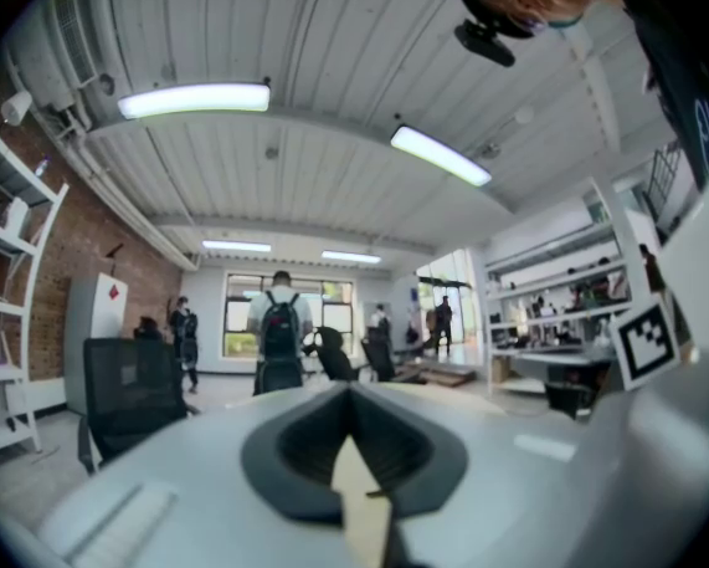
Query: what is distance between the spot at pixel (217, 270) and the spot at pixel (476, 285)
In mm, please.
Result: 8459 millimeters
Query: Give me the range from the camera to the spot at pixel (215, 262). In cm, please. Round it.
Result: 392 centimeters
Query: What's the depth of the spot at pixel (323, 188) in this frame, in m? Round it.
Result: 2.35 meters
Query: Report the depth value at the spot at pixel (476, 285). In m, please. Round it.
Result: 6.58 meters
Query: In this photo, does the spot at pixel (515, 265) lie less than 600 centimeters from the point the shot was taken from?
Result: yes
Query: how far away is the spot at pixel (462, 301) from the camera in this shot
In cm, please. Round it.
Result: 659 centimeters
